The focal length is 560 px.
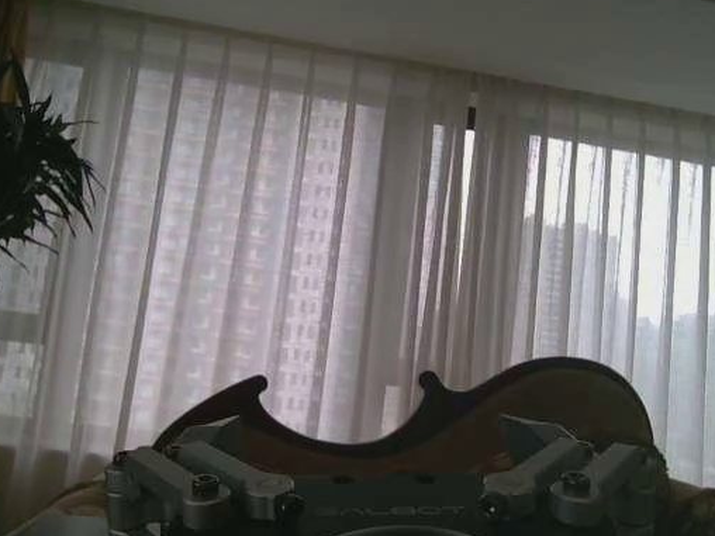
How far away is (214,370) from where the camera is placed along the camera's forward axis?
7.231 ft

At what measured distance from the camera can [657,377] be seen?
2.494 meters

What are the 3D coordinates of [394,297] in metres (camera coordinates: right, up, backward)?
(0.156, -0.126, -2.372)

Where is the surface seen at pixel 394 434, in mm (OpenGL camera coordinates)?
(117, -526, -1732)

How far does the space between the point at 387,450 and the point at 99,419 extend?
1.187m

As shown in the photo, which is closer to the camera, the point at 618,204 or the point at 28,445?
the point at 28,445

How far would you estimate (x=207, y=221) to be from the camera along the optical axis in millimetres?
2290

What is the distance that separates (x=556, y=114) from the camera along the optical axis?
8.625 feet

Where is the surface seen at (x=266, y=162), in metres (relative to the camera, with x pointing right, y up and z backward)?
(-0.387, 0.447, -2.366)

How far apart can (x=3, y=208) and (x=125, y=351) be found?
82.5 centimetres

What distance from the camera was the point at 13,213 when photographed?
5.066 feet

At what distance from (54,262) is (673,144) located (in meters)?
2.821

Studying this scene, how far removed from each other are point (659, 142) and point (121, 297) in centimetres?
252.8

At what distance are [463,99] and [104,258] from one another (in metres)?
1.705

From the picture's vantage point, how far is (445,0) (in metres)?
1.905

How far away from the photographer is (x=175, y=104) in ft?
7.691

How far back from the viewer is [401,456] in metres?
1.678

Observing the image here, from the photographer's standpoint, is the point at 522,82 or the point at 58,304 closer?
the point at 58,304

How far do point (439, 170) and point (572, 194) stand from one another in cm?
63.4

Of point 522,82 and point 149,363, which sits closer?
point 149,363

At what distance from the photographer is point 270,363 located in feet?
7.355
